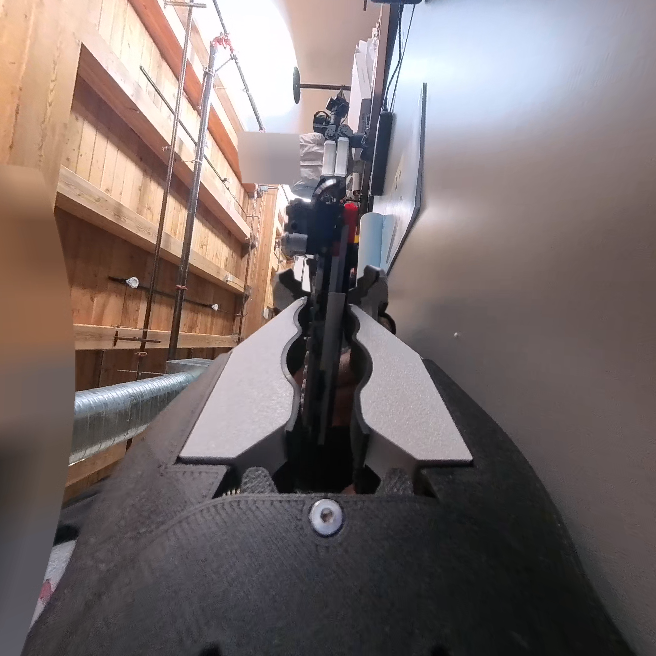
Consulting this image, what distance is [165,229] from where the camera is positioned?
3.764m

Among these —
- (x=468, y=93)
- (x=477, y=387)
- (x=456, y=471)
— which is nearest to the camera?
(x=456, y=471)

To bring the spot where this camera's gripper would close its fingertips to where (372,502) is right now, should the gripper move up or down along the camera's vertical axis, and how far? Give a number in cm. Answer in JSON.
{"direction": "down", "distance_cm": 4.8}

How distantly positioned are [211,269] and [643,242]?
5.009 metres

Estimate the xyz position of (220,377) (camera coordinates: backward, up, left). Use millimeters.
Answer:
(-85, -15, 33)

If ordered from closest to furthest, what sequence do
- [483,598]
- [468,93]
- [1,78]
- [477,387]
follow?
[483,598]
[477,387]
[468,93]
[1,78]

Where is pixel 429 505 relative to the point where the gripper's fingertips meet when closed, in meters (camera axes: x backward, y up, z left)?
(0.100, -0.049, -0.021)

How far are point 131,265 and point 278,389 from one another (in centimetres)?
401.2

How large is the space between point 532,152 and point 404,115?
0.336 m

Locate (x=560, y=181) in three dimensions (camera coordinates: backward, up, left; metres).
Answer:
(-0.073, 0.039, -0.062)

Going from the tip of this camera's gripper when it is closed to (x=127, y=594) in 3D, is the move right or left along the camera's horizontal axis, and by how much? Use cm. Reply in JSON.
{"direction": "left", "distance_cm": 2.9}

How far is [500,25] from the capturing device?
11.7 cm

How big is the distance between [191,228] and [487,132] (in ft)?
13.016

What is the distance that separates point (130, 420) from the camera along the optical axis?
2.226m

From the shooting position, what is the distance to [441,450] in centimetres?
6.7

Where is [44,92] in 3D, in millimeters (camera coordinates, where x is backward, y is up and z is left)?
(-1636, 1402, 1686)

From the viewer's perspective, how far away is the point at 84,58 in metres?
2.291

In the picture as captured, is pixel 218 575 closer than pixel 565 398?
Yes

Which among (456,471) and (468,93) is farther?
(468,93)

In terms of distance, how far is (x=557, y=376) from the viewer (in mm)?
68

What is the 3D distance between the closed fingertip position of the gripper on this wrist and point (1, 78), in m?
2.662

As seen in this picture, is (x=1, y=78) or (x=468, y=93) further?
(x=1, y=78)

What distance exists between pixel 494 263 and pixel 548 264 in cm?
2.8

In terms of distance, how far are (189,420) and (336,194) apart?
10.0cm

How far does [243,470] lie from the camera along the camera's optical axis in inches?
2.48

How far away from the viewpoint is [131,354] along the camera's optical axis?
3.378 meters

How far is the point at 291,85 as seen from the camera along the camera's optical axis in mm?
4200
